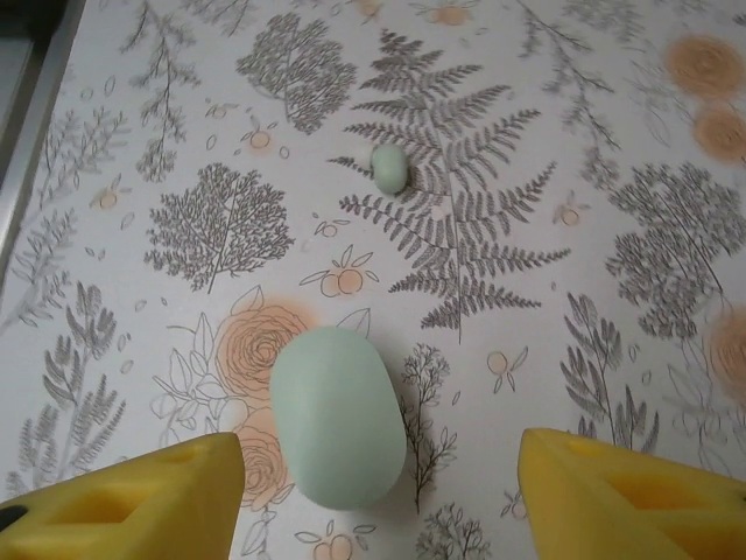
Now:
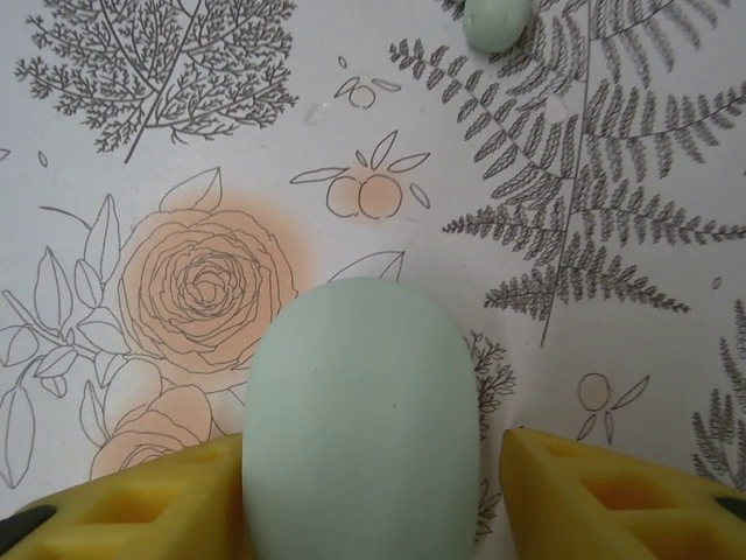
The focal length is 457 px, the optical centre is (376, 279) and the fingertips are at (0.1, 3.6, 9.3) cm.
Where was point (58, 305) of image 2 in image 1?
[184, 378]
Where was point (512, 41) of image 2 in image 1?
[403, 183]
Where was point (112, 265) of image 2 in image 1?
[210, 350]
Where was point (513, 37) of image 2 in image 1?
[402, 181]
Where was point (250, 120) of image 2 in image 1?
[271, 257]
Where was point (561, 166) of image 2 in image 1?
[447, 242]
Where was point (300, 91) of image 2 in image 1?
[295, 235]
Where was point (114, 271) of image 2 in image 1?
[212, 353]
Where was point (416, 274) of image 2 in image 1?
[379, 319]
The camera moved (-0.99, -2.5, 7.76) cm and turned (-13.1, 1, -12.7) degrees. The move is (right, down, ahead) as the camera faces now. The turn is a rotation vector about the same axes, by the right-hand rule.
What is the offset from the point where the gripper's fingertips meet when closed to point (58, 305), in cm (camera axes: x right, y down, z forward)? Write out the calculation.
In image 1: (184, 378)
Lens distortion: small
Without the rotation = (184, 378) rotated by (13.1, -1, 12.7) degrees = (171, 228)
Parallax in x = 171 − 58 = 113 px
Pixels from centre = 171 − 376 = -205 px
Depth = (focal length × move right − pixels from centre × move ahead) ÷ parallax = (457 × (-0.99) − (-205) × 7.76) ÷ 113 = (-452.43 − (-1590.8)) ÷ 113 = 1138.37 ÷ 113 = 10.1 cm
Right of the camera = (x − centre x) × depth ÷ focal length = (58 − 376) × 10.1 ÷ 457 = -7.0 cm
Down from the camera = (y − centre y) × depth ÷ focal length = (305 − 279) × 10.1 ÷ 457 = 0.6 cm
From the fingertips = (right, down, depth) − fingertips = (-7.0, 0.6, 10.1) − (0.1, 3.6, 9.3) = (-7.1, -3.0, 0.8) cm
Would the fingertips close on that exact spot? no
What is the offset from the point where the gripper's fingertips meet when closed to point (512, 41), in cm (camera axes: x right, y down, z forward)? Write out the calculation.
In image 1: (403, 183)
Lens distortion: small
Without the rotation = (403, 183) rotated by (13.1, -1, 12.7) degrees = (431, 76)
Parallax in x = 431 − 512 = -81 px
Pixels from centre = 431 − 376 = 55 px
Depth = (focal length × move right − pixels from centre × move ahead) ÷ parallax = (457 × (-0.99) − 55 × 7.76) ÷ (-81) = (-452.43 − 426.8) ÷ (-81) = -879.23 ÷ (-81) = 10.9 cm
Right of the camera = (x − centre x) × depth ÷ focal length = (512 − 376) × 10.9 ÷ 457 = 3.2 cm
Down from the camera = (y − centre y) × depth ÷ focal length = (41 − 279) × 10.9 ÷ 457 = -5.7 cm
From the fingertips = (right, down, depth) − fingertips = (3.2, -5.7, 10.9) − (0.1, 3.6, 9.3) = (3.1, -9.3, 1.6) cm
Would the fingertips close on that exact spot? no
